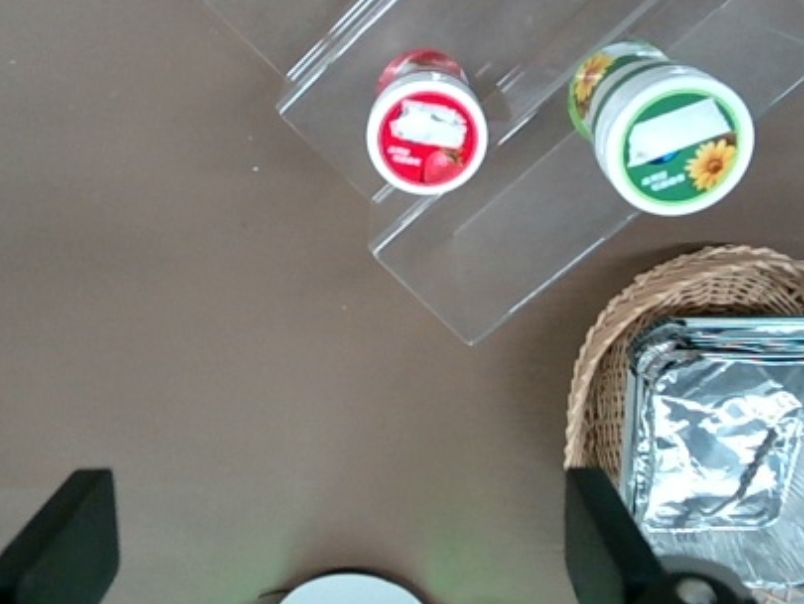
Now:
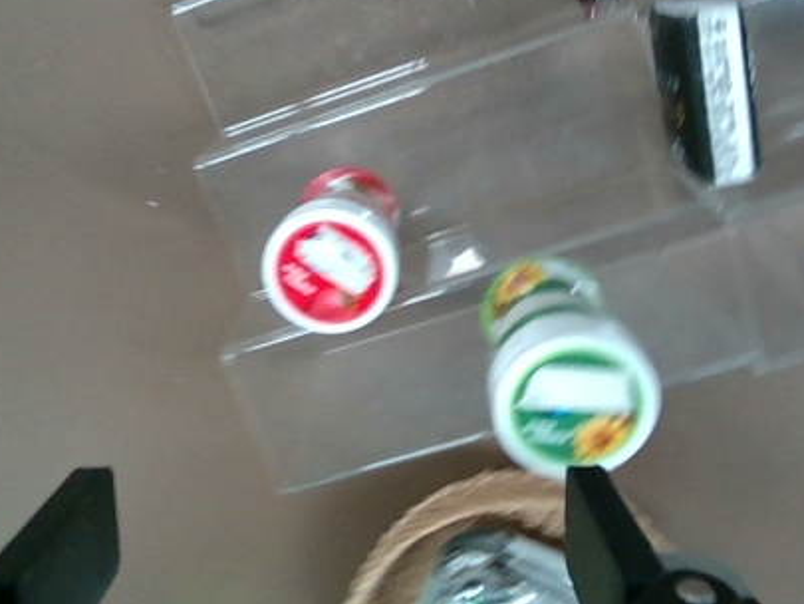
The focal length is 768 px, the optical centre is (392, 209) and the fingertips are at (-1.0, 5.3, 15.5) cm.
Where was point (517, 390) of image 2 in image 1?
[622, 154]
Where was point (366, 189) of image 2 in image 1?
[428, 62]
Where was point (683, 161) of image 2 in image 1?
out of view
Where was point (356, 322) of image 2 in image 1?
[468, 171]
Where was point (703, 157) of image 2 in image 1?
out of view
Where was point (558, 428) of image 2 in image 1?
[672, 169]
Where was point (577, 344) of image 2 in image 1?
[657, 92]
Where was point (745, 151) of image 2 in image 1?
out of view
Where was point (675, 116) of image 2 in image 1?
out of view
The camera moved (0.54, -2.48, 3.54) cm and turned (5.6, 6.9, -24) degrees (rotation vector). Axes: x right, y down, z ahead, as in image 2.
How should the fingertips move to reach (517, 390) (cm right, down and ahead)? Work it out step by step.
In image 1: (622, 154)
Lens distortion: small
With the camera's turn undone = (622, 154) rotated by (-5.6, -6.9, 24) degrees = (514, 305)
Disparity in y = 305 - 390 = -85 px
Pixels from centre = 305 - 209 = 96 px
Depth = (focal length * move down - pixels from centre * move ahead) / disparity = (768 * (-2.48) - 96 * 3.54) / (-85) = (-1904.64 - 339.84) / (-85) = -2244.48 / (-85) = 26.4 cm
Right of the camera = (x - centre x) * depth / focal length = (517 - 392) * 26.4 / 768 = 4.3 cm
Down from the camera = (y - centre y) * depth / focal length = (390 - 209) * 26.4 / 768 = 6.2 cm
Offset = (right, down, depth) - fingertips = (4.3, 6.2, 26.4) - (-1.0, 5.3, 15.5) = (5.3, 0.9, 10.9) cm
Between the fingers? no
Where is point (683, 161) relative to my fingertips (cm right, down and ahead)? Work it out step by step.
In image 1: out of view, so can't triangulate
Depth by eye ≈ 34.4 cm
Right of the camera = (x - centre x) * depth / focal length = (683 - 392) * 34.4 / 768 = 13.0 cm
Down from the camera = (y - centre y) * depth / focal length = (161 - 209) * 34.4 / 768 = -2.1 cm
Offset = (right, down, depth) - fingertips = (13.0, -2.1, 34.4) - (-1.0, 5.3, 15.5) = (14.0, -7.4, 18.9) cm
Between the fingers? no
